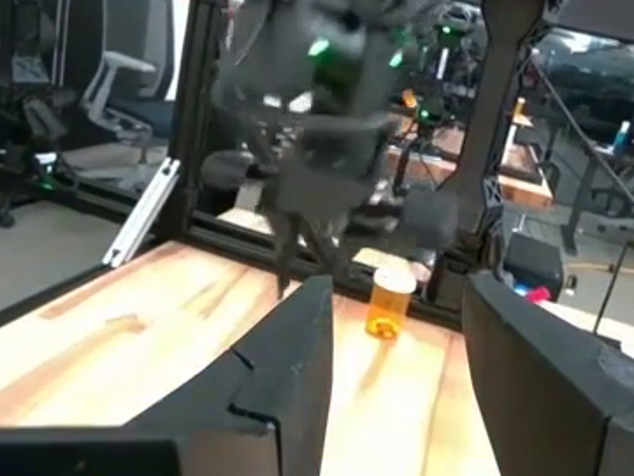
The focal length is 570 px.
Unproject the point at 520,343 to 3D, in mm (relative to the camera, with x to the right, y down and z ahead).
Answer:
(30, 15, 82)

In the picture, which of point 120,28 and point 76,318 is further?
point 120,28

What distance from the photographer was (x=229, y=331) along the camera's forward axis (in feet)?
1.89

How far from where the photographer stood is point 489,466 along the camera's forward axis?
457 millimetres

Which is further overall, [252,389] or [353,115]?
[353,115]

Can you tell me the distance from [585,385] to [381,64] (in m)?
0.32

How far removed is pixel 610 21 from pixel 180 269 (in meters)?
3.78

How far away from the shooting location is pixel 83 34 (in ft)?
10.53

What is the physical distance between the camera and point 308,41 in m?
0.33

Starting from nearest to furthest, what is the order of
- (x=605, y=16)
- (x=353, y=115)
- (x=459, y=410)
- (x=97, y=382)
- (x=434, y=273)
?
(x=353, y=115) < (x=97, y=382) < (x=459, y=410) < (x=434, y=273) < (x=605, y=16)

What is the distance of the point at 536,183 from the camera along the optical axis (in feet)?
5.42

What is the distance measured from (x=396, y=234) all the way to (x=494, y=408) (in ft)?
1.03

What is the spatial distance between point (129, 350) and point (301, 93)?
29.7cm

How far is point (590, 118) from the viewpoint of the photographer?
3.60 metres

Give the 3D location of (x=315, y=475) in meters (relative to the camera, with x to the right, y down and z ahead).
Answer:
(0.000, 0.034, 0.085)

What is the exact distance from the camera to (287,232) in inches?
16.42

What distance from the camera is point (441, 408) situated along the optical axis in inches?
20.47

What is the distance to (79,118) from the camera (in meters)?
3.18

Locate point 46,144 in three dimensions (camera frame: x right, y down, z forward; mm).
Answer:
(-374, -130, 813)

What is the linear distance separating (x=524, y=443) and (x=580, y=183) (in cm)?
449.4

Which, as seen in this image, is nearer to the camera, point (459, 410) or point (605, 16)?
point (459, 410)

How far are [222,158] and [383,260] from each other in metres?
0.43

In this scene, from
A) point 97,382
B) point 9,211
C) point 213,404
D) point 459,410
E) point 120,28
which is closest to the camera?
point 213,404
